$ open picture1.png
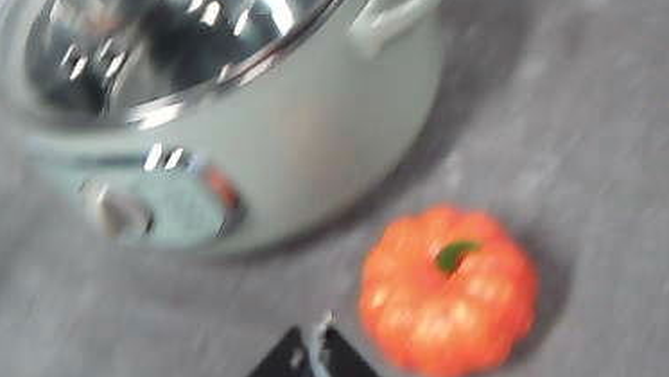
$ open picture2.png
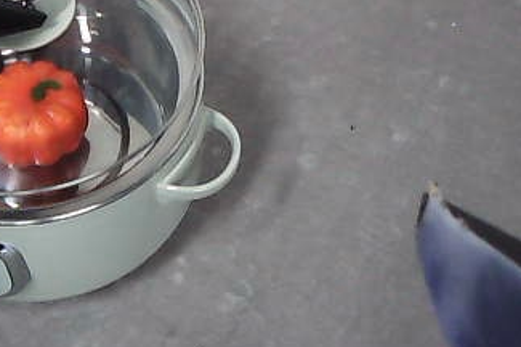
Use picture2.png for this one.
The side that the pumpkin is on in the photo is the left.
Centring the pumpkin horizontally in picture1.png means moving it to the left.
